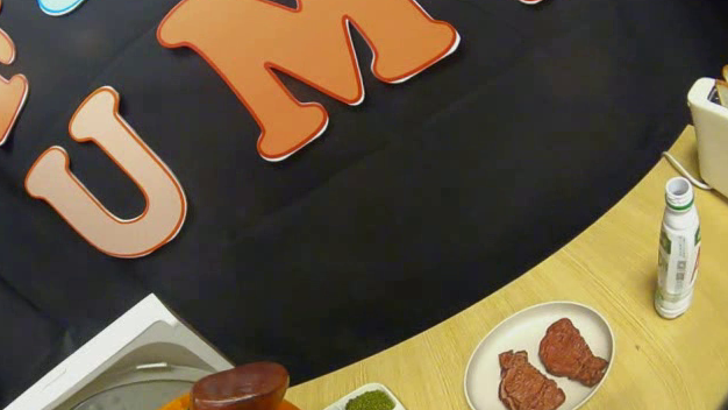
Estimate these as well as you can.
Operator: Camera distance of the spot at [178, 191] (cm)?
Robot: The spot at [178, 191] is at a depth of 54.8 centimeters.
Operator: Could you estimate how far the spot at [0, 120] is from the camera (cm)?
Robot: The z-distance from the camera to the spot at [0, 120] is 43.5 centimeters.
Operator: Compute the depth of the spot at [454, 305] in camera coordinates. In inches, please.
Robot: The z-distance from the camera to the spot at [454, 305] is 27.8 inches.
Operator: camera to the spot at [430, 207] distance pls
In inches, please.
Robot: In camera coordinates, the spot at [430, 207] has a depth of 24.2 inches.
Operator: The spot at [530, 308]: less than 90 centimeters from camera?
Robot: Yes
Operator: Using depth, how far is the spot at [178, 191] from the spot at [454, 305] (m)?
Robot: Going straight from the spot at [178, 191] to the spot at [454, 305] covers 0.566 meters.
